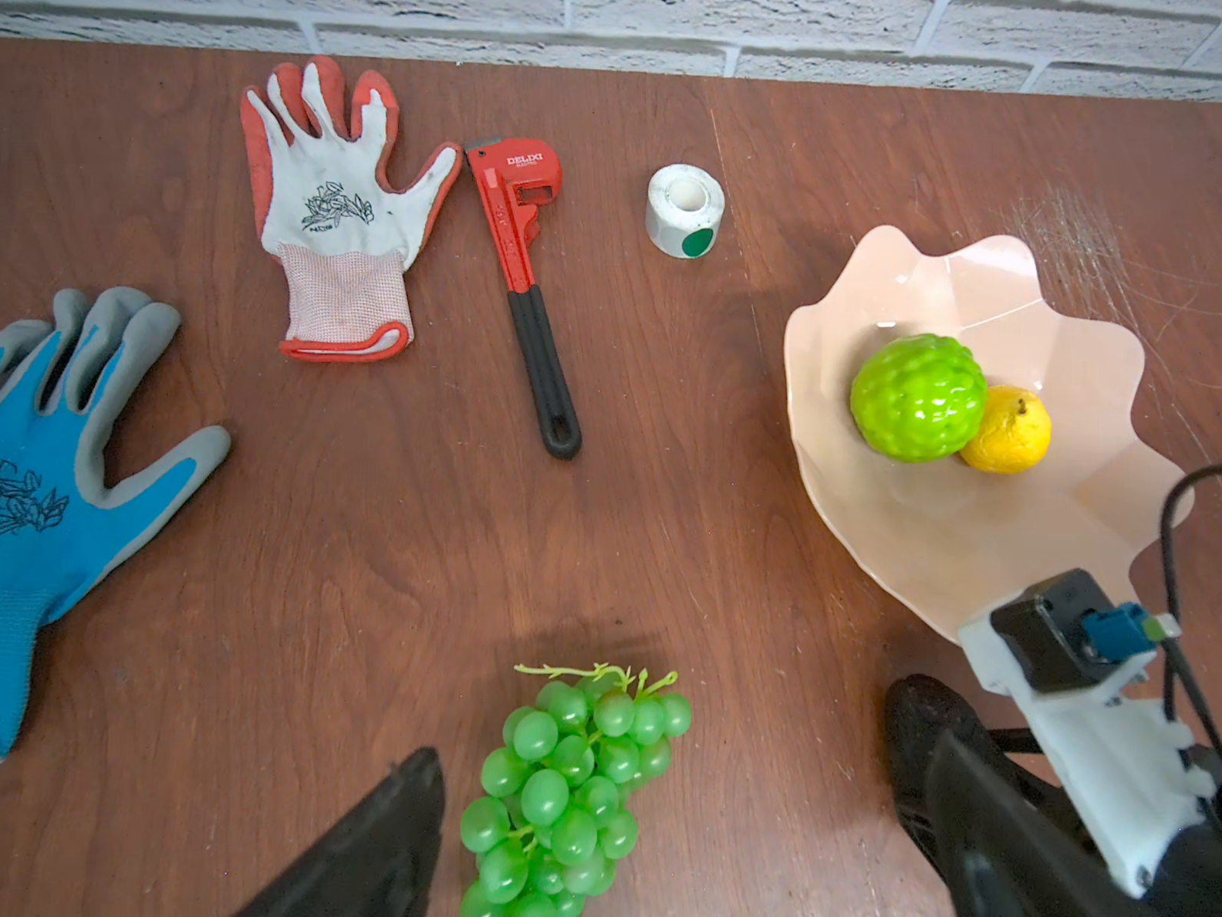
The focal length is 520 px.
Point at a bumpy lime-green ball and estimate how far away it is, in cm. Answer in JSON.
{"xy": [920, 384], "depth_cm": 28.9}
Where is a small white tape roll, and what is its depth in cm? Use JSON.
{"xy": [683, 201], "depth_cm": 36.5}
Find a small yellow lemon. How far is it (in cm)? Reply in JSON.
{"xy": [1007, 448], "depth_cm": 32.2}
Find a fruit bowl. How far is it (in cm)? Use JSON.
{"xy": [951, 532], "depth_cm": 33.6}
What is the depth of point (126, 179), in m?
0.325
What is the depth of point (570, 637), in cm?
28.8
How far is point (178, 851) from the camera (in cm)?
23.3
